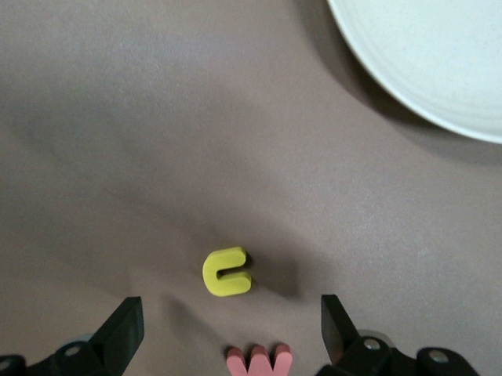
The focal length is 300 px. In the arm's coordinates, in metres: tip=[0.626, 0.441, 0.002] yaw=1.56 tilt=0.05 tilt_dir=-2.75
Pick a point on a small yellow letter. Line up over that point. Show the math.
Small yellow letter: pixel (211, 272)
Going straight down, the gripper lands at: (233, 296)
Gap right in the image ~ -0.011 m
Gap up in the image ~ 0.016 m
Image right, in the arm's axes = (cos(yaw), sin(yaw)) = (cos(1.56), sin(1.56)) = (0.011, 1.000)
Image up, in the arm's axes = (-sin(yaw), cos(yaw)) = (-1.000, 0.011)
Move = gap right * image right + gap up * image up = -0.011 * (0.011, 1.000) + 0.016 * (-1.000, 0.011) = (-0.016, -0.011) m
New position = tip + move = (0.626, 0.441) + (-0.016, -0.011) = (0.610, 0.430) m
Distance to move = sqrt((-0.016)**2 + (-0.011)**2) = 0.019 m
Lined up already (within 0.02 m)? 0.019 < 0.02, so yes
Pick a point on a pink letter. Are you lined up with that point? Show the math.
Pink letter: pixel (259, 360)
Going straight down, the gripper lands at: (233, 296)
Gap right in the image ~ 0.013 m
Gap up in the image ~ -0.035 m
Image right, in the arm's axes = (cos(yaw), sin(yaw)) = (cos(1.56), sin(1.56)) = (0.011, 1.000)
Image up, in the arm's axes = (-sin(yaw), cos(yaw)) = (-1.000, 0.011)
Move = gap right * image right + gap up * image up = 0.013 * (0.011, 1.000) + (-0.035) * (-1.000, 0.011) = (0.035, 0.013) m
New position = tip + move = (0.626, 0.441) + (0.035, 0.013) = (0.661, 0.454) m
Distance to move = sqrt(0.035**2 + 0.013**2) = 0.037 m
Lined up (within 0.02 m)? 0.037 >= 0.02, so no
